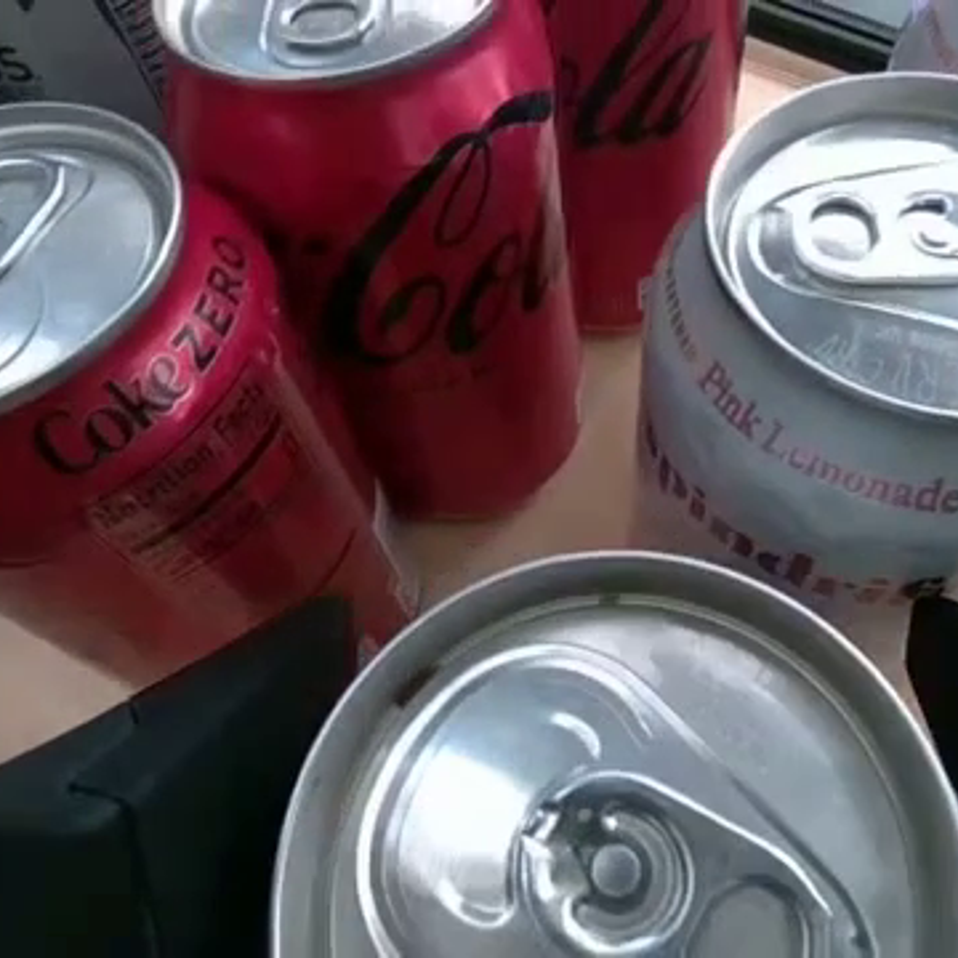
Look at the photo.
[request] On the image's horizontal axis, does the white can located at (924, 278) fall left or right of the Coke Zero can located at (3, 336)?
[reply] right
[request] Assuming the camera doesn't move, which way should the silver can located at (624, 770) be pushed sideways so it sits in the horizontal centre of the image?
[reply] left
[request] Which direction on screen, down or up, brings the silver can located at (624, 770) to the Coke Zero can located at (3, 336)?
[reply] up
